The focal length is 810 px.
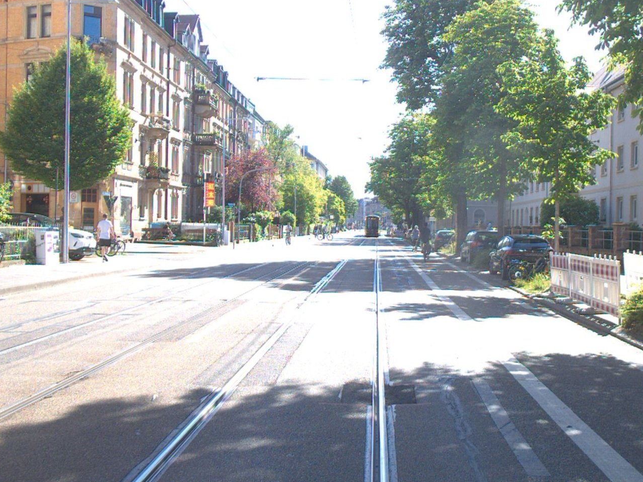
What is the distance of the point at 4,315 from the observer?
14184 millimetres

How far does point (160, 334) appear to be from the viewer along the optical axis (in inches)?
458

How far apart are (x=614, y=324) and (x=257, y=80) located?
13372 millimetres

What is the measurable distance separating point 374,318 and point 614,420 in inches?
279

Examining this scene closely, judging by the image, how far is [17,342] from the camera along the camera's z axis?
10.8 meters

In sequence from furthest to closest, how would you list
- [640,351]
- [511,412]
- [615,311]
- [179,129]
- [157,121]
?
[179,129], [157,121], [615,311], [640,351], [511,412]

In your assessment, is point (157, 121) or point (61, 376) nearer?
point (61, 376)

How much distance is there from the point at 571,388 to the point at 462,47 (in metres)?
26.2

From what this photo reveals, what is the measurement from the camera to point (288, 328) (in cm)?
1238

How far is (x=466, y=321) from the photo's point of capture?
532 inches

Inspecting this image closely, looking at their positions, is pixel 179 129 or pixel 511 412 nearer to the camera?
pixel 511 412

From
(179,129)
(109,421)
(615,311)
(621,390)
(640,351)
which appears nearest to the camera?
(109,421)

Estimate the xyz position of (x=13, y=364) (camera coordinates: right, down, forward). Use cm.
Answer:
(-337, 129, 908)

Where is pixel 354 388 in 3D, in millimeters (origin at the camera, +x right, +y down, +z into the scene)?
(317, 1340, 7755)

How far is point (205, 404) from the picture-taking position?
719cm

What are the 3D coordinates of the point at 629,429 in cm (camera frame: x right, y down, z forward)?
(246, 143, 638)

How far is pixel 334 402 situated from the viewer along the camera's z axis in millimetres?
7180

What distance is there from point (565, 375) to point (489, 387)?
1.22m

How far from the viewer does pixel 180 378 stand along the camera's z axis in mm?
8179

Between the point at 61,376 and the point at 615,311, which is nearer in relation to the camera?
the point at 61,376

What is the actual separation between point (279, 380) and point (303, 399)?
100 centimetres

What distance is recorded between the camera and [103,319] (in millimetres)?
13597

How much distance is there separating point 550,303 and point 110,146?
24711 mm
